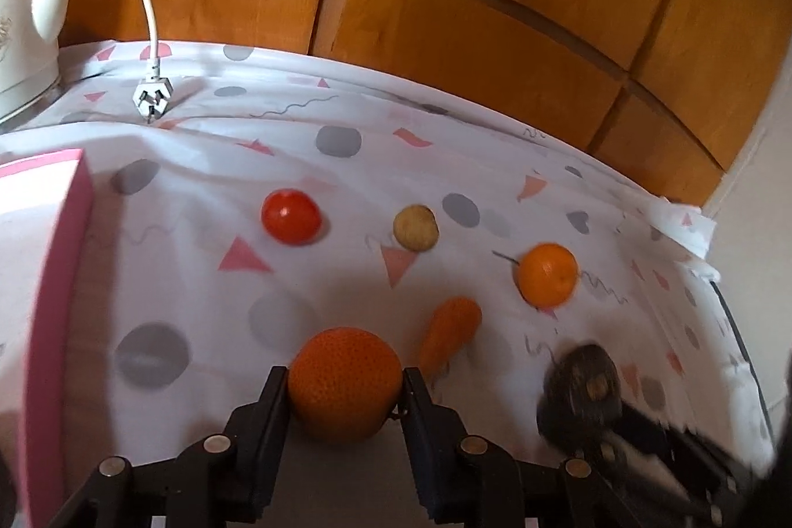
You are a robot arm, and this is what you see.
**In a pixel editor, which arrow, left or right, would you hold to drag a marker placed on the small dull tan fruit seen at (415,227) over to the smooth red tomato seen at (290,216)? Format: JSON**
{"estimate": "left"}

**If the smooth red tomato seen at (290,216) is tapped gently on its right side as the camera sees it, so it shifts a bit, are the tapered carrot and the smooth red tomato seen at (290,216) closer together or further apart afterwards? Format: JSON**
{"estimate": "further apart"}

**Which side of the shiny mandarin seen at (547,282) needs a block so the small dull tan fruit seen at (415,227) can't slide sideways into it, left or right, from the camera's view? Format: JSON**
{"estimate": "left"}

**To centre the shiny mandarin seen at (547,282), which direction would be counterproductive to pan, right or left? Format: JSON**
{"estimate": "left"}

